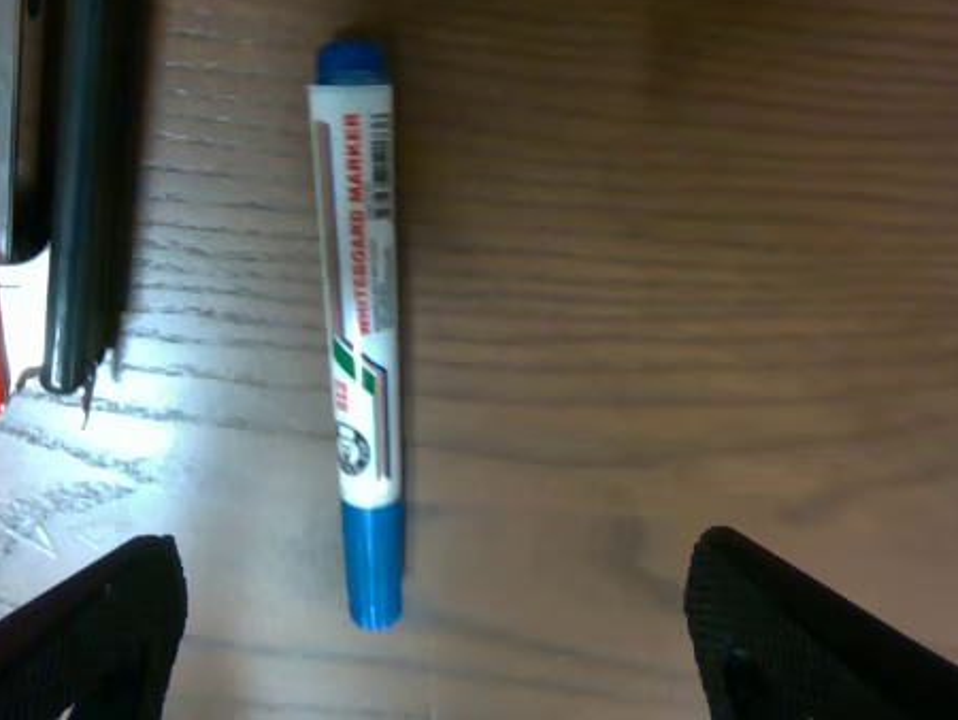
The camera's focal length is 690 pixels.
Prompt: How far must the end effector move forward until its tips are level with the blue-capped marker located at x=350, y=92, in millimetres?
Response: 62

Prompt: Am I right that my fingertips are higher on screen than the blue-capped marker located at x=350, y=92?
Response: no

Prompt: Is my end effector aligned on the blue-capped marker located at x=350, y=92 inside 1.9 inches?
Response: no

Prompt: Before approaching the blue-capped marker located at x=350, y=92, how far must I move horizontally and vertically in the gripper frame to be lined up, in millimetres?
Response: left 15; up 59

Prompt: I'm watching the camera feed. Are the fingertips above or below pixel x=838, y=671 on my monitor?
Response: above

